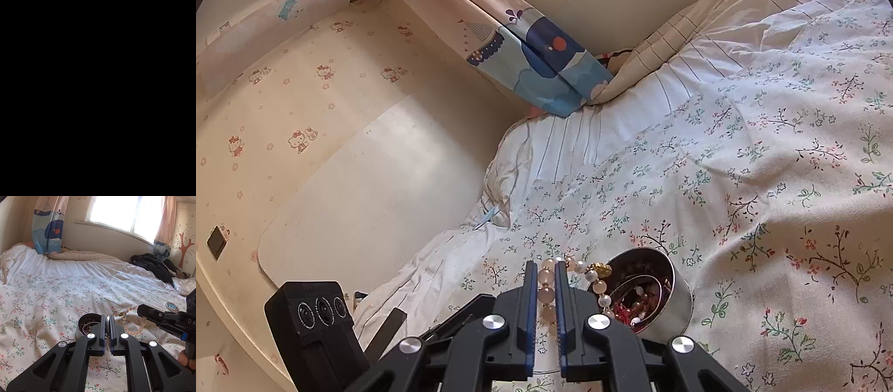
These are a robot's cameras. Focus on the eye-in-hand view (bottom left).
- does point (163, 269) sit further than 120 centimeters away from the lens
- no
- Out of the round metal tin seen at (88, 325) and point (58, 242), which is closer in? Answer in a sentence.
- The round metal tin seen at (88, 325) is the nearer one.
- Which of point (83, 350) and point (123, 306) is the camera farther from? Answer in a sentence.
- That would be point (123, 306).
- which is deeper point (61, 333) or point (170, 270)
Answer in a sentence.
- Point (170, 270) is the farther one.
